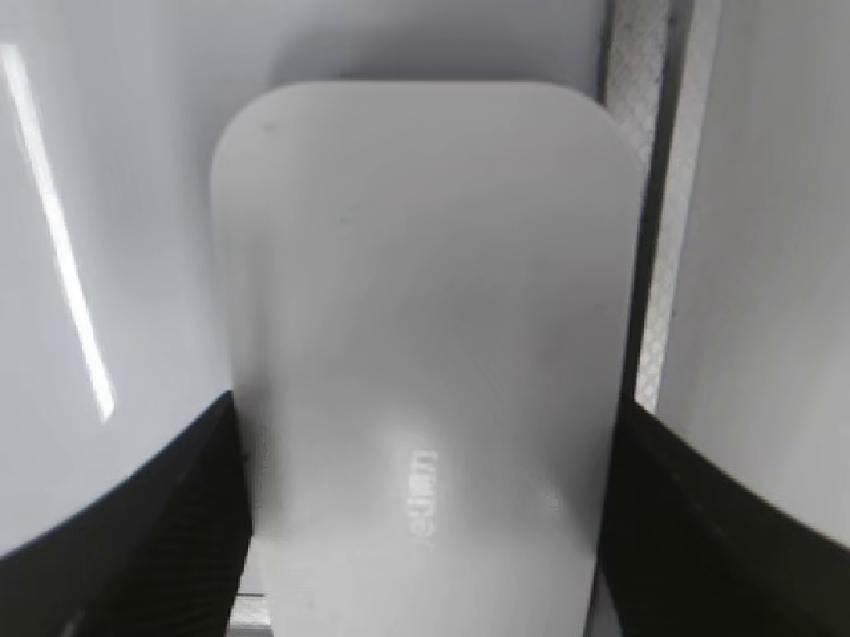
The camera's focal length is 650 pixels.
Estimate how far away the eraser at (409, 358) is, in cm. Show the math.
Physical size ≈ 6.2 cm
Opposite edges: (233, 358), (622, 358)
Apparent size = 622 - 233 = 389 px
Depth = focal length * physical size / apparent size = 650 * 6.2 / 389 = 10.4 cm
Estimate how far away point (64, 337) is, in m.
0.14
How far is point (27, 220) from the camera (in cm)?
13.0
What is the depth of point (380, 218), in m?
0.10
